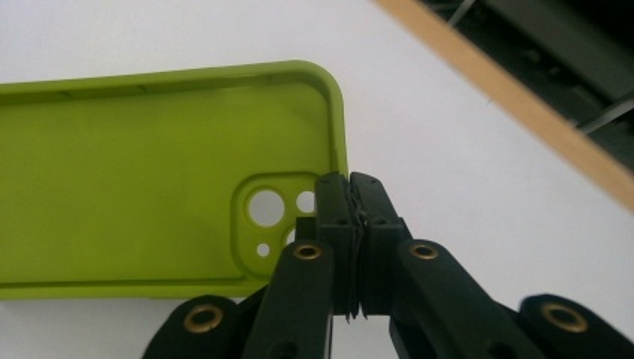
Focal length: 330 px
- range to the spot at (x=136, y=81) (inches): 5
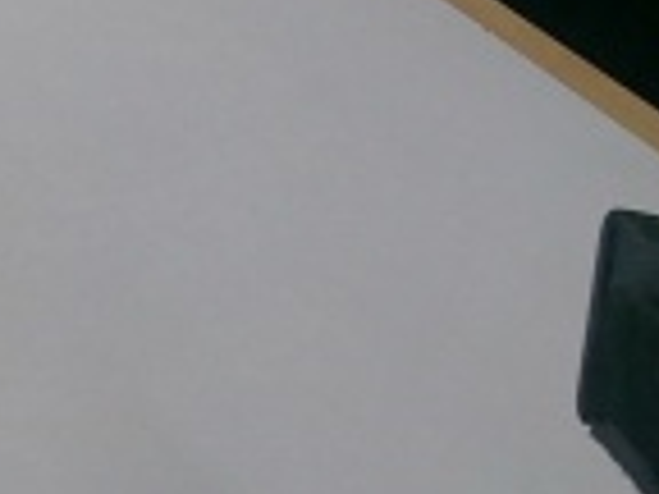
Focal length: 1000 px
- range to the spot at (x=29, y=482) (inches): 7
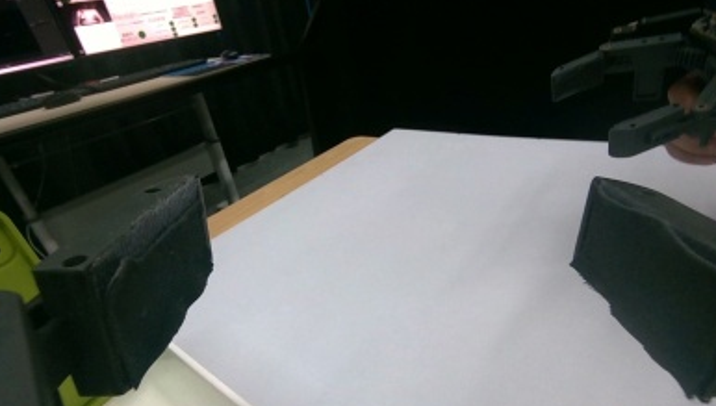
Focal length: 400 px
- range to the spot at (x=321, y=114) (inches): 64
